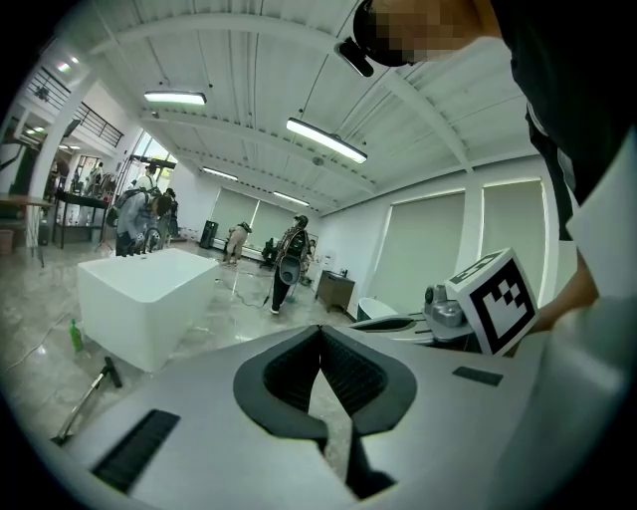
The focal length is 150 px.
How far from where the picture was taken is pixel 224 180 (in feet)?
13.966

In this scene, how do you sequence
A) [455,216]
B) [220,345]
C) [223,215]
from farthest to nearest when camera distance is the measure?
[223,215] > [455,216] > [220,345]

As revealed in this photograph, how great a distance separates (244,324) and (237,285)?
1367 mm

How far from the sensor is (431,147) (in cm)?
154.8

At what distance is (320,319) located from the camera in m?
2.579

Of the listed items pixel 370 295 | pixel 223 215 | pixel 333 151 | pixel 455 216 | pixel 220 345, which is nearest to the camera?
pixel 220 345

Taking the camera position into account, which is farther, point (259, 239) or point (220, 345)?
point (259, 239)

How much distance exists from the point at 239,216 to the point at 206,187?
5.248ft

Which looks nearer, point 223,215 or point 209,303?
point 209,303

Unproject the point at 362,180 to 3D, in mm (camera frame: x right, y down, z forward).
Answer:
(929, -1542, 2937)

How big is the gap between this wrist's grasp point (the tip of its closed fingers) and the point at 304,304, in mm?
3156

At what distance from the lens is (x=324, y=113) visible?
62.58 inches

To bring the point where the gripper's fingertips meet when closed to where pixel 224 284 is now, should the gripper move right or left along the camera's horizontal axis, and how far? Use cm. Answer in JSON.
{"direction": "left", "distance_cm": 183.9}

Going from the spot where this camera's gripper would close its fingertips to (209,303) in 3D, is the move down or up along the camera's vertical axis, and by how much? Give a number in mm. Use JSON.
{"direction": "down", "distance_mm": 629}

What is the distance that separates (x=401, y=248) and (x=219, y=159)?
5185mm

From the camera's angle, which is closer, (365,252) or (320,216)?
(365,252)

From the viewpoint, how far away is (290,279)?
206.6 centimetres

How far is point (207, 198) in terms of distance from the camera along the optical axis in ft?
14.061

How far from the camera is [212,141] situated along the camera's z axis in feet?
8.683

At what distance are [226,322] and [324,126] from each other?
9.795ft

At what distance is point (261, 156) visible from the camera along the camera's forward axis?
10.294 ft

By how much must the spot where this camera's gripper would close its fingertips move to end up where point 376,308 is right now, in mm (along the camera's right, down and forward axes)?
(846, 755, 1960)

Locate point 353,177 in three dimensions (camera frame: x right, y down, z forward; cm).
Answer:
(72.0, -156.1, 286.4)

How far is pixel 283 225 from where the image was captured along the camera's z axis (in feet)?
16.557

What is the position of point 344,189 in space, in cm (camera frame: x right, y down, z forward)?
(69.5, -170.7, 381.0)

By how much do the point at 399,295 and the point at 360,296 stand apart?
0.852 meters

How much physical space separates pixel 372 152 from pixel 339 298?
283.3 centimetres
